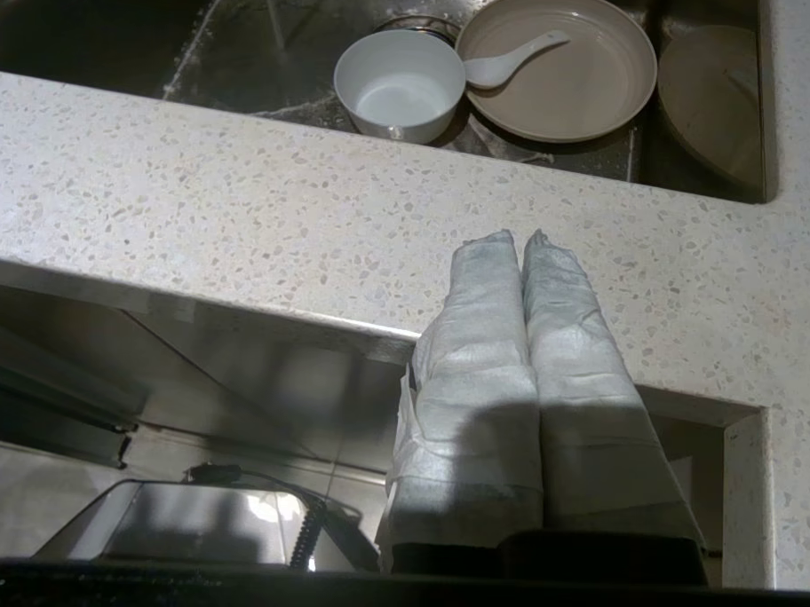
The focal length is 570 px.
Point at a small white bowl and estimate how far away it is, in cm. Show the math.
Pixel: (401, 73)
Endpoints: (334, 73), (462, 95)
Size in pixels = sqrt((462 - 334)^2 + (95 - 73)^2) = 130 px
Physical size ≈ 12.4 cm
Distance = focal length * physical size / size in pixels = 570 * 12.4 / 130 = 54.4 cm
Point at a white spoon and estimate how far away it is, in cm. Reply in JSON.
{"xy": [491, 71], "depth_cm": 58.0}
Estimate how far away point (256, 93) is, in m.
0.585
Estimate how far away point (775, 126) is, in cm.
29.3
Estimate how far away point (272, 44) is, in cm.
61.3
